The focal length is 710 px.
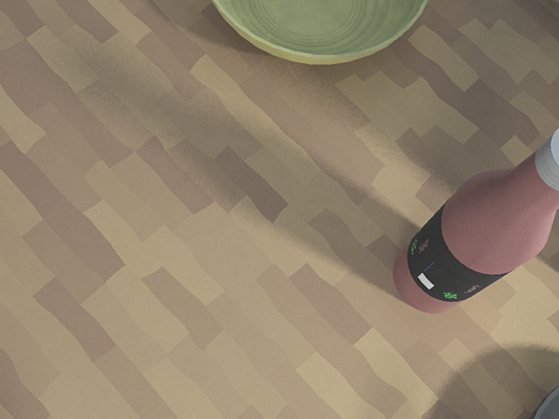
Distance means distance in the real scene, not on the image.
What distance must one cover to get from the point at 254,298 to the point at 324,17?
0.849ft

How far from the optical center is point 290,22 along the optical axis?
0.621m

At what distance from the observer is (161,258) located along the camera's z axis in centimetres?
53.9

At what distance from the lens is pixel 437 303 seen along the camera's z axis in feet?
1.700

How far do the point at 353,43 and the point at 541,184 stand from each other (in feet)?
0.952

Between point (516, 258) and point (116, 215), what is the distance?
29.4 cm

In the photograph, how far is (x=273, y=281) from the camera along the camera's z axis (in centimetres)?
54.3

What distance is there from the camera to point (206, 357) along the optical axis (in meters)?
0.517

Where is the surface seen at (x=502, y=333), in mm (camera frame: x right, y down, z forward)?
(171, 95, 549)

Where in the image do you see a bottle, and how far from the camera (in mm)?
(497, 221), 399 mm

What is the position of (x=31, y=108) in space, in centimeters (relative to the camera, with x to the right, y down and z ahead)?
(-19.9, -8.1, 56.9)

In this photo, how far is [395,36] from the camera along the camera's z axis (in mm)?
563

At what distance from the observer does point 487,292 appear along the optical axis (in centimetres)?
55.9

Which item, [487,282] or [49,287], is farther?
[49,287]

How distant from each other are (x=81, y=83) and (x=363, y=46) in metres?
0.235

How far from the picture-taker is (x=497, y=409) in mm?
529
